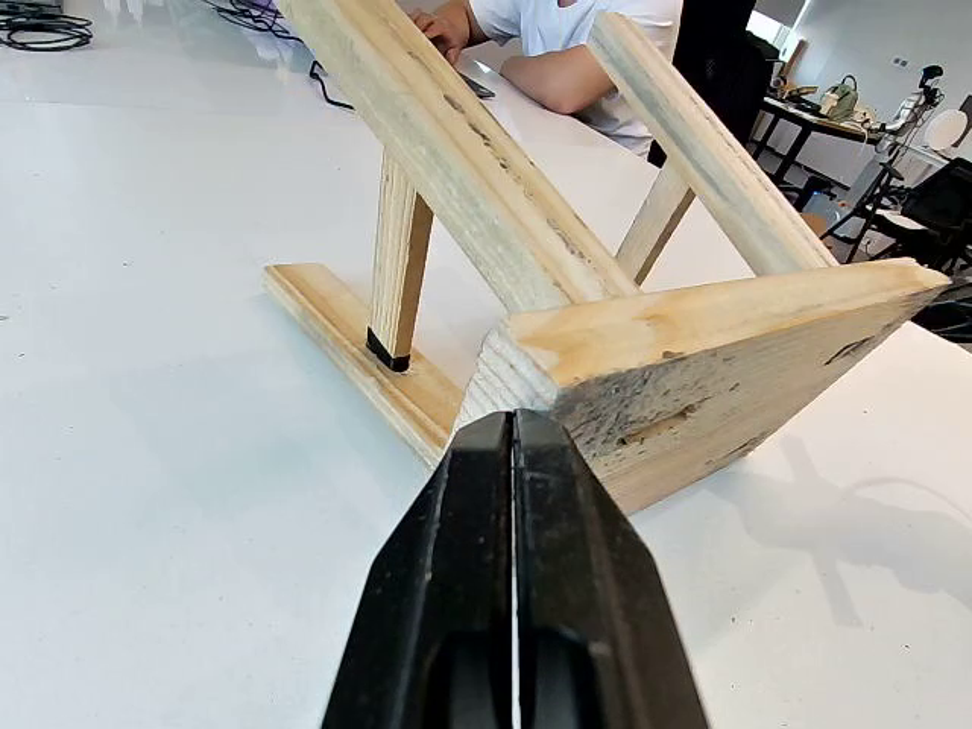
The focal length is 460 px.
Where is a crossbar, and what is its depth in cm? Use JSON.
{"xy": [398, 258], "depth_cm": 18.8}
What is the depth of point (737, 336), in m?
0.120
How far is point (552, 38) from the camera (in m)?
0.949
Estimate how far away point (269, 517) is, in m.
0.181
